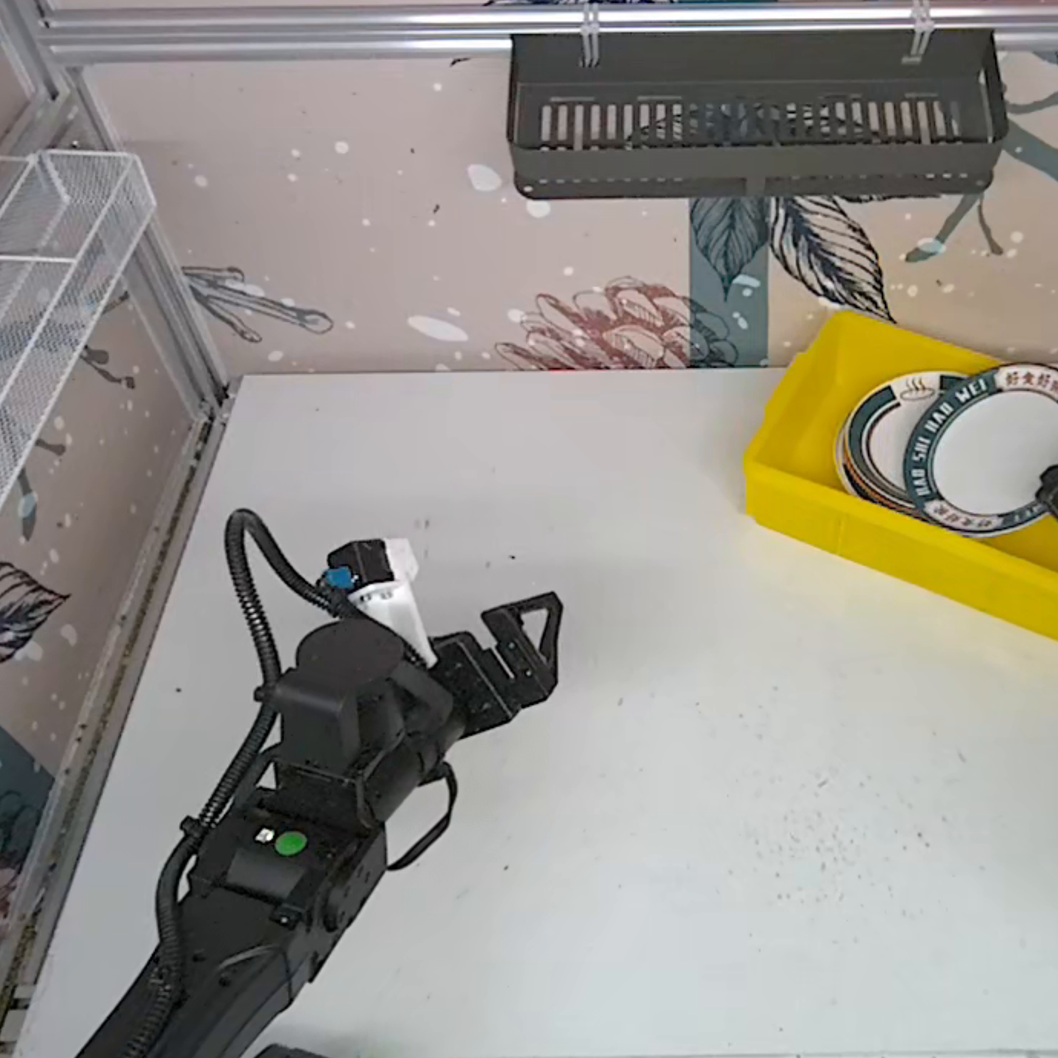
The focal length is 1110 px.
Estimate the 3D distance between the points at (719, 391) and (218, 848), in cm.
81.2
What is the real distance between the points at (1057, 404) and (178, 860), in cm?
78.4
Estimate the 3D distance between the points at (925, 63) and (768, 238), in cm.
26.0
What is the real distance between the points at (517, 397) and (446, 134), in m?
0.32
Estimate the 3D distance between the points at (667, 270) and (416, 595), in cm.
58.4
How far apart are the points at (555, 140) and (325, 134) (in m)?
0.26
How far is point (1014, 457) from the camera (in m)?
1.05
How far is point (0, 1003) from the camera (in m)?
0.89
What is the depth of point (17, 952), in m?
0.90
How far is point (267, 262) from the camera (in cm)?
117.5
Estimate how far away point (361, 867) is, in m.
0.59
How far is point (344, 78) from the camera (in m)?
1.04
